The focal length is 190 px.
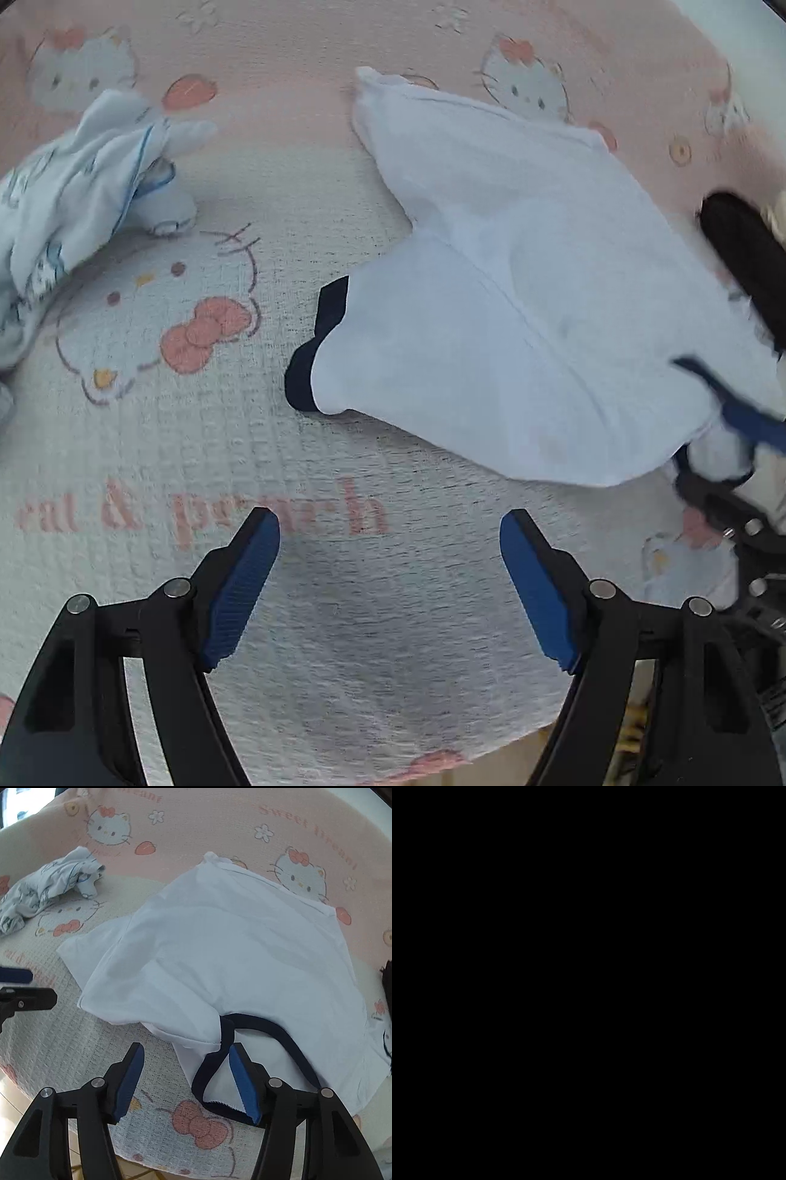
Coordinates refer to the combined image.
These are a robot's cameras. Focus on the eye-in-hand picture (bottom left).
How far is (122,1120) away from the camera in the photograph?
121 mm

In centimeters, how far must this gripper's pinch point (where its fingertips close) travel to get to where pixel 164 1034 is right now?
2.5

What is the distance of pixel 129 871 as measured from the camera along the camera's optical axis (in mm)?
367

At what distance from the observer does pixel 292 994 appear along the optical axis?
22.0cm

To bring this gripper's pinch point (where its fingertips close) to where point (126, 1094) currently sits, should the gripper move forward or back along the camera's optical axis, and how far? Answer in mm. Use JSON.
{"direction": "back", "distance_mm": 50}

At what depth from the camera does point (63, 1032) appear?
15.5cm

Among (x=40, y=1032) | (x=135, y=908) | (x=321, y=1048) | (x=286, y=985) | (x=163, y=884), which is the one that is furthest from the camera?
(x=163, y=884)

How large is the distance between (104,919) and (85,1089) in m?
0.262

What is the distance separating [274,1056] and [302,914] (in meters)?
0.327

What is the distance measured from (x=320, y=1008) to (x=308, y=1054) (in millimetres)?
76

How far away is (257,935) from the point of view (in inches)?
10.67

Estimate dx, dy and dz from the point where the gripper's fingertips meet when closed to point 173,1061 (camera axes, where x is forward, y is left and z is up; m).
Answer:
(0.035, 0.016, -0.027)

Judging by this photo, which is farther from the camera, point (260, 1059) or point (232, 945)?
point (232, 945)

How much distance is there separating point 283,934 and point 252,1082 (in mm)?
278

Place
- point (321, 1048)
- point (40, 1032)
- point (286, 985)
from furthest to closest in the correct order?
point (286, 985) > point (321, 1048) > point (40, 1032)

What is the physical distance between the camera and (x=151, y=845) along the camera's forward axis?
44.1 centimetres

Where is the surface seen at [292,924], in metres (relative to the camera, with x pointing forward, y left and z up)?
(0.313, -0.189, 0.117)

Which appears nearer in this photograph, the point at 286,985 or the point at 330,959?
the point at 286,985

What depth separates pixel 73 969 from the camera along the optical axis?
19.9 centimetres

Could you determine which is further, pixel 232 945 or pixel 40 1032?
pixel 232 945

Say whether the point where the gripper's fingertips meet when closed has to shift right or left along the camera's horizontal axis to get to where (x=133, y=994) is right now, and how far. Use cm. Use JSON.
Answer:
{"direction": "left", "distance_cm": 5.2}

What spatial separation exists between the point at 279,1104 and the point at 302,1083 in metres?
0.139

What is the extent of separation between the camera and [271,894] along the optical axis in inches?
14.17

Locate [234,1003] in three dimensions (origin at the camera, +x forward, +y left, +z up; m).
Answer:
(0.197, -0.042, -0.021)

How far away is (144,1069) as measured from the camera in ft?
0.500

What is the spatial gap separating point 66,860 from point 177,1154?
17.37 inches

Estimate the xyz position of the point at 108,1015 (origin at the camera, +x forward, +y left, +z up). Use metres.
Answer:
(0.144, 0.075, -0.026)
